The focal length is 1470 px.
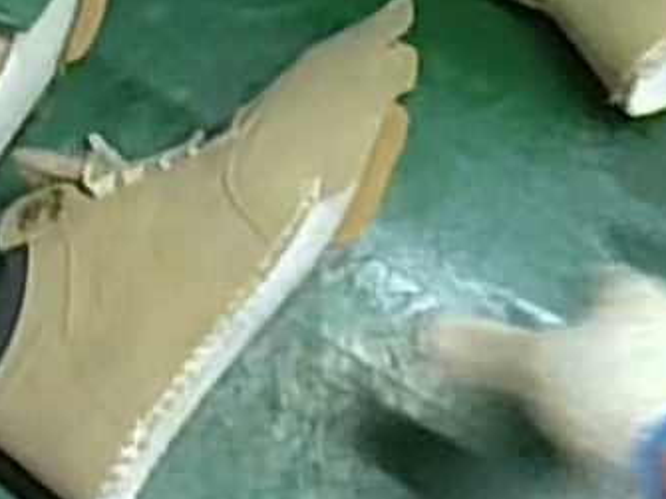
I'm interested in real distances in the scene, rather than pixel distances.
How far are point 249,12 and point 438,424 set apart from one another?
24.9 centimetres

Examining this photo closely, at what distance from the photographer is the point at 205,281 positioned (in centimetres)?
70.2

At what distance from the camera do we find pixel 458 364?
62.6cm

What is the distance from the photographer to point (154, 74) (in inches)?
32.20

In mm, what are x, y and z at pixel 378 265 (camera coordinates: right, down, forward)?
(24, 8, 800)

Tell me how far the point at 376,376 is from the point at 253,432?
0.07m

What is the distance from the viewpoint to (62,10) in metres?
0.79

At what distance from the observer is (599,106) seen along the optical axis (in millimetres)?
829

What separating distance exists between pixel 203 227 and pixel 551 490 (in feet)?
0.77

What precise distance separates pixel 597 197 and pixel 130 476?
11.76 inches

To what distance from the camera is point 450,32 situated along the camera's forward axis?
0.83 meters

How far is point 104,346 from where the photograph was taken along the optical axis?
0.69 meters

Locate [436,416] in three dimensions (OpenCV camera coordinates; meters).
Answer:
(0.053, 0.087, 0.790)

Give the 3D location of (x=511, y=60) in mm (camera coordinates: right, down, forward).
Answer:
(99, -105, 830)

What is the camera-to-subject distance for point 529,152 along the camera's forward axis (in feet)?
2.70

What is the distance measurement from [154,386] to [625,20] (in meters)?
0.31

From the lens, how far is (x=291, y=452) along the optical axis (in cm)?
77.8
